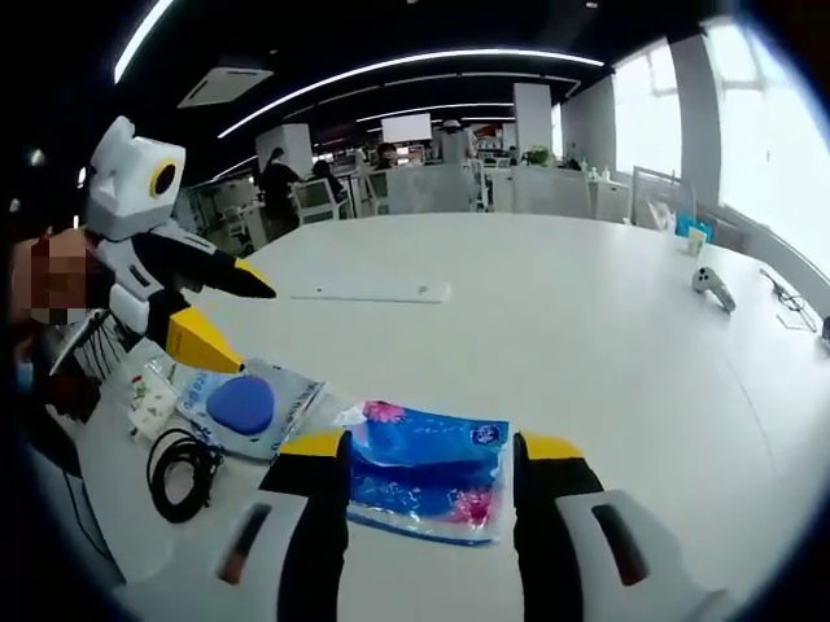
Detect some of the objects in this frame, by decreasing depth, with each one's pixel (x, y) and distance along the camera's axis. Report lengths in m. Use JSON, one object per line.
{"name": "white chair", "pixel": [232, 222], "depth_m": 3.707}
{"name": "green potted plant", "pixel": [536, 156], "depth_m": 2.720}
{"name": "white chair", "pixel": [314, 201], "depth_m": 2.640}
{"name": "blue oval object", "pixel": [244, 404], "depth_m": 0.246}
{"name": "clear plastic bag", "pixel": [301, 403], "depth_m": 0.239}
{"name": "blue plastic packet", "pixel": [416, 473], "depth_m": 0.172}

